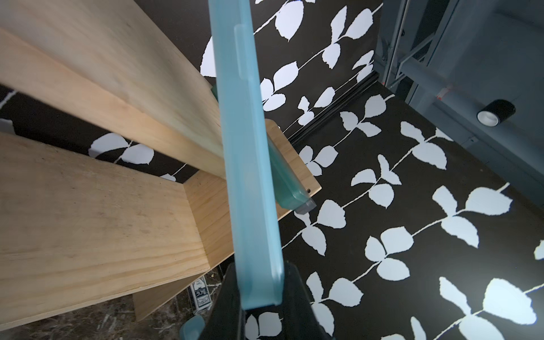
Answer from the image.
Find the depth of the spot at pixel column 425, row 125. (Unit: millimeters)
I'd say 686 millimeters.
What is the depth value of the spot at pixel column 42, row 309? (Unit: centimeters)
17.3 centimeters.
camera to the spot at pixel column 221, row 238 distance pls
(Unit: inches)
I'd say 15.5 inches.
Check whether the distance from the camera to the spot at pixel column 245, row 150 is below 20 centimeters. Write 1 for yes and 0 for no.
1
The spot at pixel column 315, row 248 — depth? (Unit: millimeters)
The spot at pixel column 315, row 248 sits about 709 millimeters away.
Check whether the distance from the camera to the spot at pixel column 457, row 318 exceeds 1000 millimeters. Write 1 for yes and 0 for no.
0
